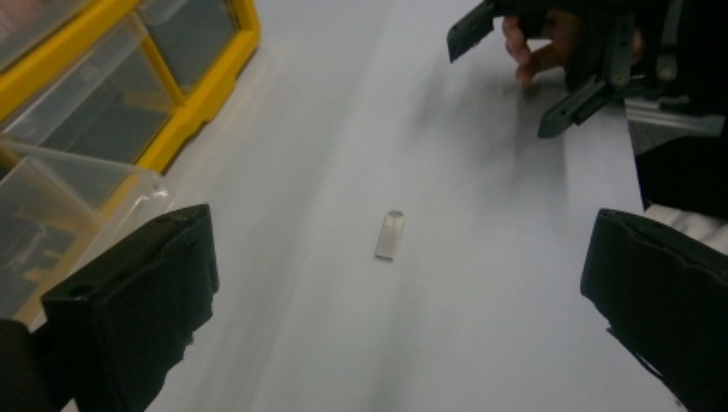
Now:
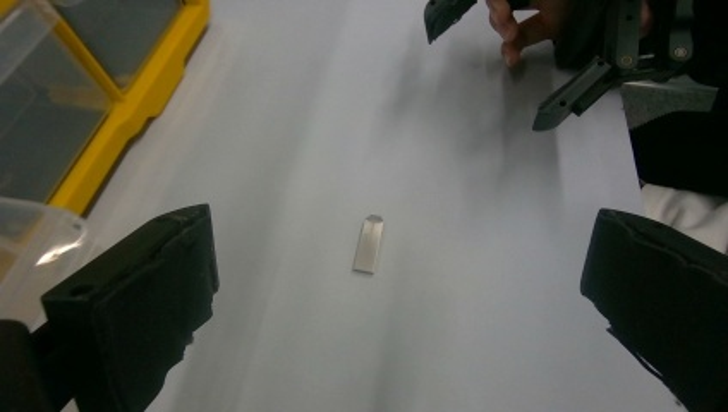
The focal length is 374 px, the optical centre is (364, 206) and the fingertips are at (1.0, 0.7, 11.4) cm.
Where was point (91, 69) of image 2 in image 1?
[164, 77]
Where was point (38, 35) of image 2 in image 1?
[130, 47]
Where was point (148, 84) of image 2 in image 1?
[206, 93]
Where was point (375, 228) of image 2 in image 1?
[396, 222]
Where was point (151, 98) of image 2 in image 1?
[208, 105]
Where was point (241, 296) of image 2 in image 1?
[269, 281]
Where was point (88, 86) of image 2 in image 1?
[158, 92]
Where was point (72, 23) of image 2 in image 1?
[156, 39]
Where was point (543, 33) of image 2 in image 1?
[555, 60]
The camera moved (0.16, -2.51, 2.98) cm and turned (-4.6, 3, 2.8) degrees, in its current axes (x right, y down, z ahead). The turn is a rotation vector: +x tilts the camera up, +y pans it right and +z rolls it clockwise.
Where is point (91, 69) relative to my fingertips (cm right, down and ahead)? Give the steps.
Match in image 1: (164, 77)
Lens distortion: small
Without the rotation = (164, 77) rotated by (4.6, -3, -2.8) degrees = (124, 49)
Shift in x = 124 - 91 = 33 px
Pixels from centre = 124 - 364 = -240 px
Depth = (focal length * move right - pixels from centre * move ahead) / shift = (374 * 0.16 - (-240) * 2.98) / 33 = (59.84 - (-715.2)) / 33 = 775.04 / 33 = 23.5 cm
Right of the camera ~ -17.3 cm
Down from the camera ~ -8.7 cm
Offset = (right, down, depth) - fingertips = (-17.3, -8.7, 23.5) - (1.0, 0.7, 11.4) = (-18.3, -9.4, 12.1) cm
Between the fingers? no
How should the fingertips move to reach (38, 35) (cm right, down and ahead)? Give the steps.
Match in image 1: (130, 47)
Lens distortion: small
Without the rotation = (130, 47) rotated by (4.6, -3, -2.8) degrees = (83, 17)
Shift in x = 83 - 38 = 45 px
Pixels from centre = 83 - 364 = -281 px
Depth = (focal length * move right - pixels from centre * move ahead) / shift = (374 * 0.16 - (-281) * 2.98) / 45 = (59.84 - (-837.38)) / 45 = 897.22 / 45 = 19.9 cm
Right of the camera ~ -17.5 cm
Down from the camera ~ -9.2 cm
Offset = (right, down, depth) - fingertips = (-17.5, -9.2, 19.9) - (1.0, 0.7, 11.4) = (-18.5, -9.9, 8.5) cm
Between the fingers? no
